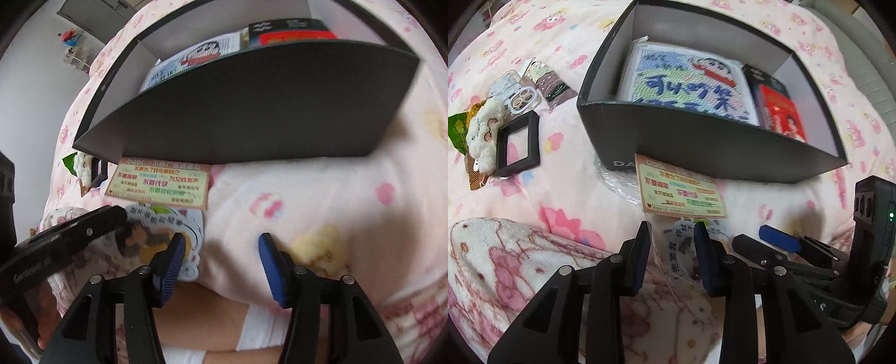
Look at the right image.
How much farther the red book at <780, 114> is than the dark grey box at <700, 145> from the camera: 7 centimetres.
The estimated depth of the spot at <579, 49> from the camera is 20 centimetres.
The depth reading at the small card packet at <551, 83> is 18 centimetres.
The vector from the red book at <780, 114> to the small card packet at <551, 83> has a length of 35 centimetres.
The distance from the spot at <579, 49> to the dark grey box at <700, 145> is 29 centimetres.
